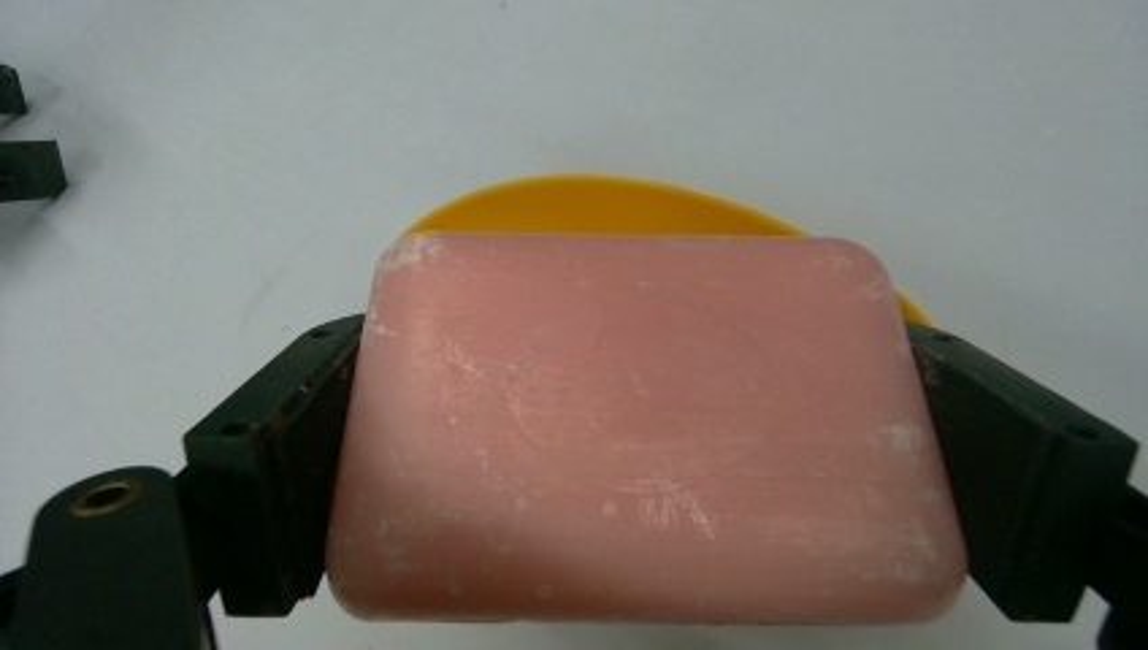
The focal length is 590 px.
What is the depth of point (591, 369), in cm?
7.5
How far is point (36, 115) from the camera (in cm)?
28.5
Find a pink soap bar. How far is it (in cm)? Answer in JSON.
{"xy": [640, 445], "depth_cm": 7.1}
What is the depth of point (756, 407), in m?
0.07
